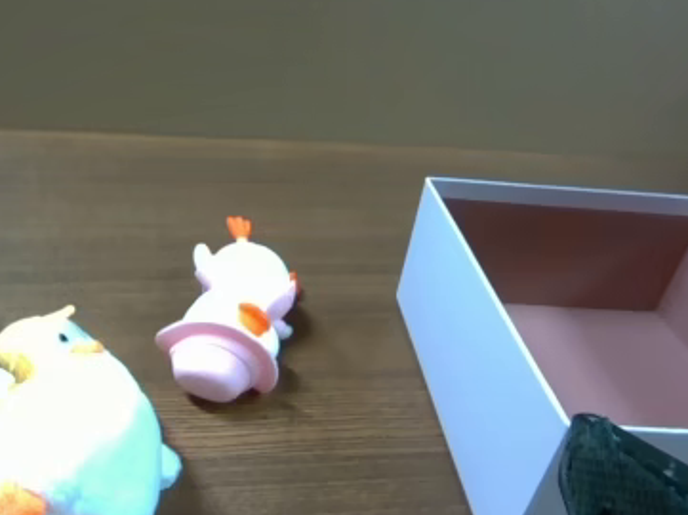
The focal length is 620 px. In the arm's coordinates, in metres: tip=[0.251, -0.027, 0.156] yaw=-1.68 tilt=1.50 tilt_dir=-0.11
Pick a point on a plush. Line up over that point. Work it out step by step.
Plush: at (73, 468)
Where the gripper would land: below the image
Gap right in the image ≈ -0.056 m
Gap up in the image ≈ 0.073 m
Image right, in the arm's axes = (cos(yaw), sin(yaw)) = (cos(-1.68), sin(-1.68)) = (-0.109, -0.994)
Image up, in the arm's axes = (-sin(yaw), cos(yaw)) = (0.994, -0.109)
Move = gap right × image right + gap up × image up = -0.056 × (-0.109, -0.994) + 0.073 × (0.994, -0.109) = (0.079, 0.048) m
Goal = tip + move = (0.251, -0.027) + (0.079, 0.048) = (0.330, 0.021) m
Distance to move = √(0.079² + 0.048²) = 0.092 m
Already lined up (within 0.02 m)? 0.092 ≥ 0.02, so no
